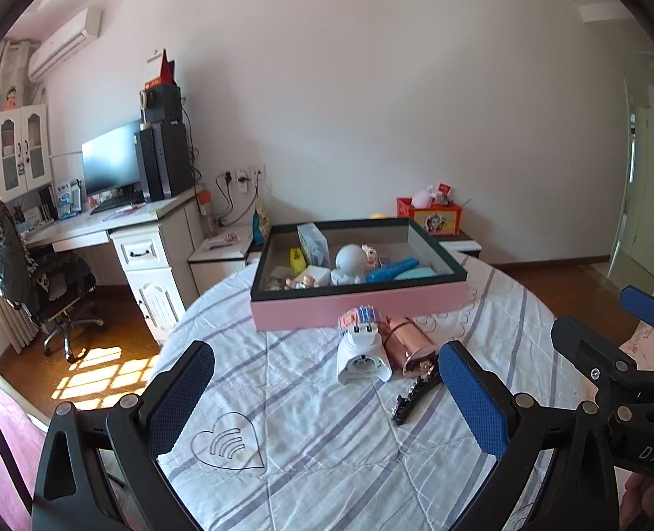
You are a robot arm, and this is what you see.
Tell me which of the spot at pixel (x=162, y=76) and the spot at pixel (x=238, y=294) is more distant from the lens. spot at pixel (x=162, y=76)
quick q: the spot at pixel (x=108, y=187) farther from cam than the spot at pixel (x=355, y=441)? Yes.
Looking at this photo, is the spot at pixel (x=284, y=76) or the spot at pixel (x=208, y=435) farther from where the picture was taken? spot at pixel (x=284, y=76)
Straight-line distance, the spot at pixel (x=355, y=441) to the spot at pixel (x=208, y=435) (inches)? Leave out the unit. 5.2
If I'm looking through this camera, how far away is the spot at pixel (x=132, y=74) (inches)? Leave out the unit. 40.9
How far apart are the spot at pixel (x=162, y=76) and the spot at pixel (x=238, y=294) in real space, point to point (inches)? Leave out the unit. 50.3
